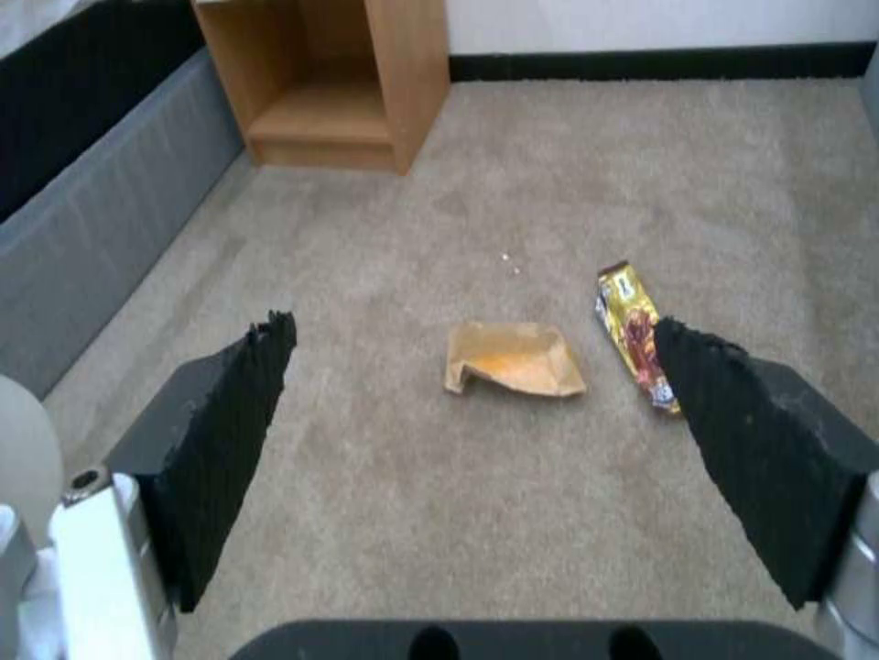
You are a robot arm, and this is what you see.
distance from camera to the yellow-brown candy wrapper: 60.3 cm
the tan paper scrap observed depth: 56.6 cm
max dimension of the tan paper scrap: 16.4 cm
